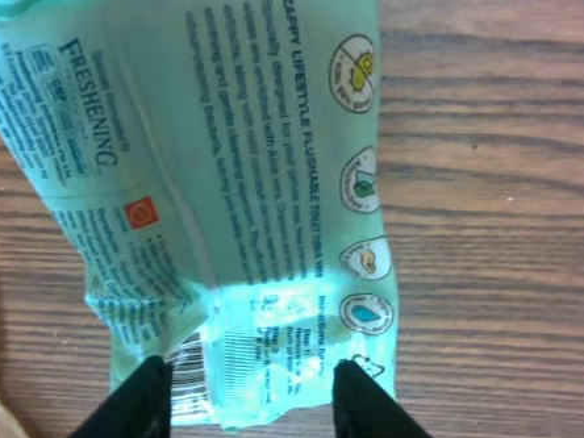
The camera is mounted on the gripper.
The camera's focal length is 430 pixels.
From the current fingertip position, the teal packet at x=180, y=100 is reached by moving 1.7 cm left, 5.8 cm up and 1.7 cm forward.
